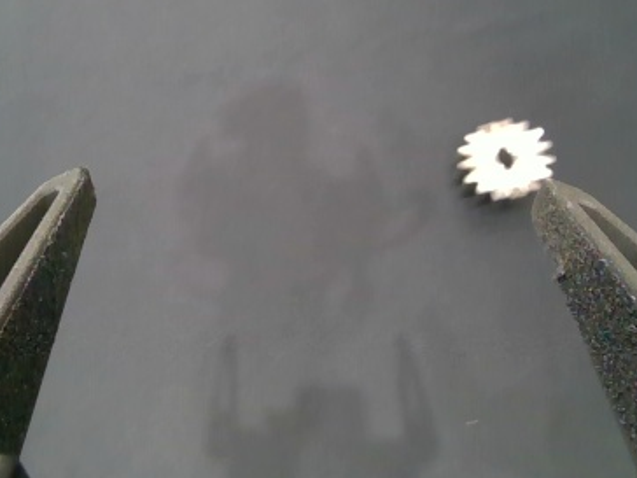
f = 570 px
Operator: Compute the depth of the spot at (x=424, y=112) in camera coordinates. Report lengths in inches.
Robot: 15.2
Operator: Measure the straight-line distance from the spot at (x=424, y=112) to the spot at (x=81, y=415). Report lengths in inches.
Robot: 11.6
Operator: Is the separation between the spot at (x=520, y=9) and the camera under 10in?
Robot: nope
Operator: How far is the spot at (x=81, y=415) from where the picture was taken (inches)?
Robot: 13.6
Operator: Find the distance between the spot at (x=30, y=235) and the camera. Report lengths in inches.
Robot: 3.8
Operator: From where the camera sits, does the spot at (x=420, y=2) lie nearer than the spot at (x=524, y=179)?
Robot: nope
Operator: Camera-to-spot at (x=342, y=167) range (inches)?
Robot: 14.9
